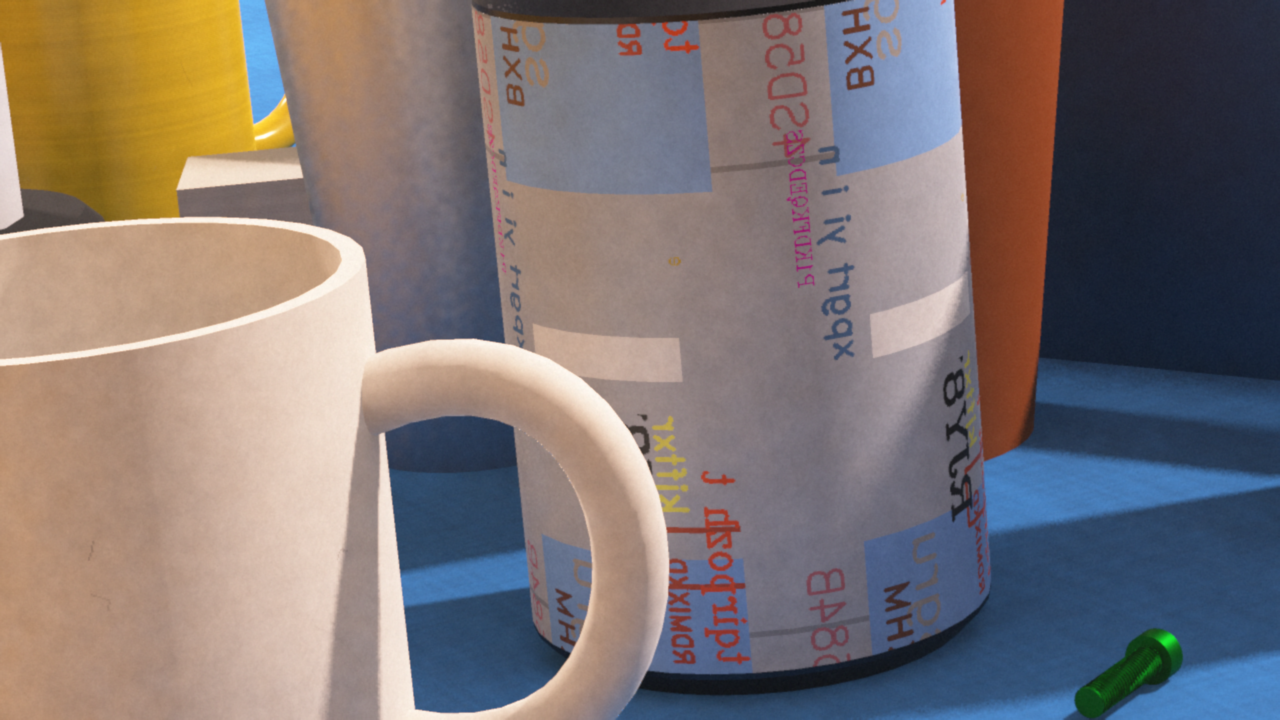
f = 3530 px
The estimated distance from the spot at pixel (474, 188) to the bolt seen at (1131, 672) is 185 millimeters.
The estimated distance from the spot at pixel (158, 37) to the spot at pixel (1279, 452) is 318 millimeters.
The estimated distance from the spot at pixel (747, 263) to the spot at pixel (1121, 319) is 199 millimeters.
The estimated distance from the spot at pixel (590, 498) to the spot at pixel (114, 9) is 408 millimeters.
